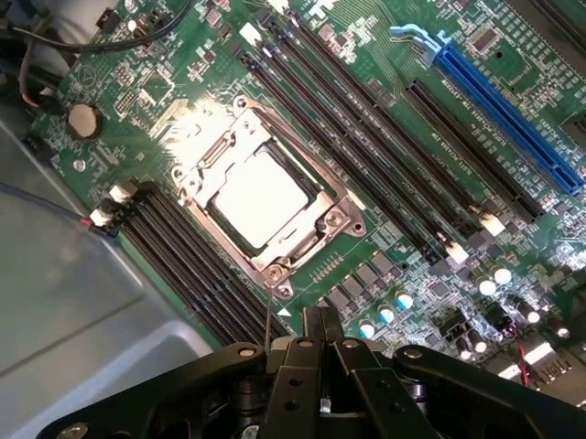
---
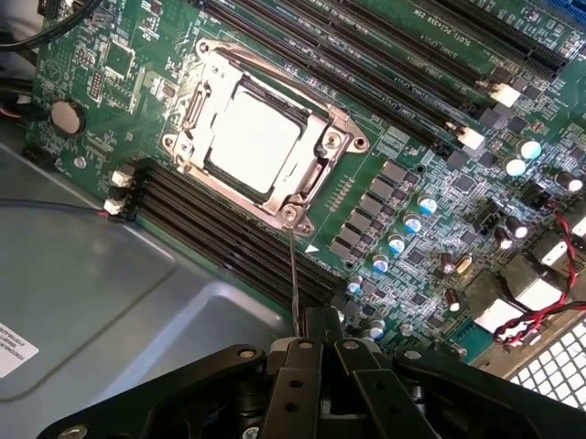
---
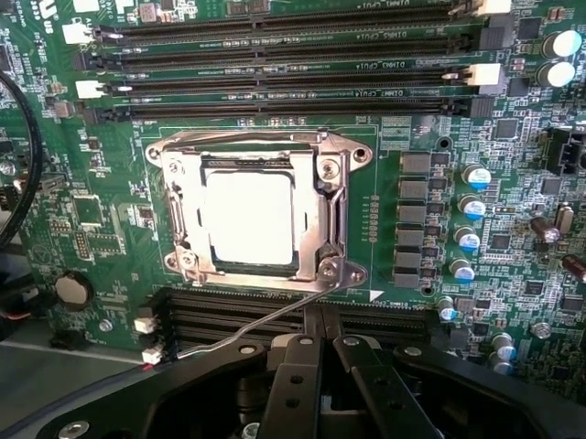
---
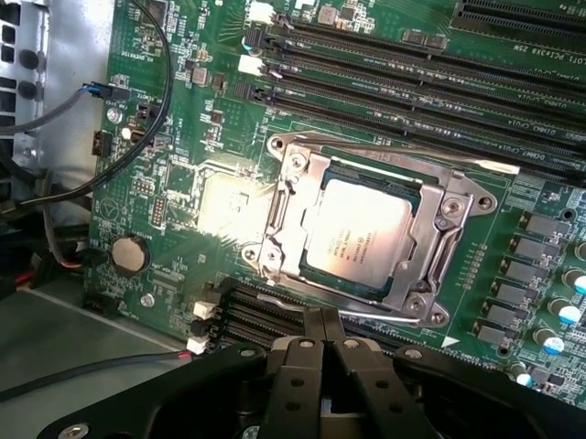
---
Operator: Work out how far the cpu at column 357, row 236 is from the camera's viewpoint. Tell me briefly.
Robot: 6.3 inches or so.
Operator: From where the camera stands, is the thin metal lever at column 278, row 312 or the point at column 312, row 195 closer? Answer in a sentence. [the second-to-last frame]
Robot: The point at column 312, row 195 is closer to the camera.
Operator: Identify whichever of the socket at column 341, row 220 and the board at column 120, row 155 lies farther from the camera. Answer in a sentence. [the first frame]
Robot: It would be the board.
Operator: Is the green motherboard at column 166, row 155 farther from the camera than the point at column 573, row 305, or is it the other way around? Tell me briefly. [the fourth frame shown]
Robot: Looks like the green motherboard at column 166, row 155.
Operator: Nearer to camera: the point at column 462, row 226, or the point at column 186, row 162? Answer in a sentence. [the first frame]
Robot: The point at column 462, row 226 sits closer.
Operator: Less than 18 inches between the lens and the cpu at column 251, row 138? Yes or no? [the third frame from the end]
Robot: yes
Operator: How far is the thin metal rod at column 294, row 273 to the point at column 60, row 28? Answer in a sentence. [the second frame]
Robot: That's roughly 6.9 inches.
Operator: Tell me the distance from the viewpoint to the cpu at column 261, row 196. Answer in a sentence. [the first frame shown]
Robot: I'd say 7.9 inches.
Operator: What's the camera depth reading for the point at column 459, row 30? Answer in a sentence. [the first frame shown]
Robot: It's about 6.9 inches away.
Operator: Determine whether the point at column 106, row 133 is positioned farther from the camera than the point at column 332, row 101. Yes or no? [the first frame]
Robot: yes
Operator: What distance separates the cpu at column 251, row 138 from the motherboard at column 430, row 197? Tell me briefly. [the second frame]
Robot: Roughly 3.8 inches in a straight line.
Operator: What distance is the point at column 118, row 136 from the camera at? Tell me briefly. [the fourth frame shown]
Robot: Depth: 7.4 inches.
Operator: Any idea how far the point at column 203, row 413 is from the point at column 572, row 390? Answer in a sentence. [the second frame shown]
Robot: They're about 5.4 inches apart.
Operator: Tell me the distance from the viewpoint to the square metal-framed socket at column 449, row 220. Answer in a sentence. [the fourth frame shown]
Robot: The camera is 6.0 inches from the square metal-framed socket at column 449, row 220.
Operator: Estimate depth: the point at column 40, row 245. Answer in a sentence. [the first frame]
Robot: The depth is 7.4 inches.
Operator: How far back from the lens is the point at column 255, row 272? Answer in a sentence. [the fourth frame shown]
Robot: The camera is 7.2 inches from the point at column 255, row 272.
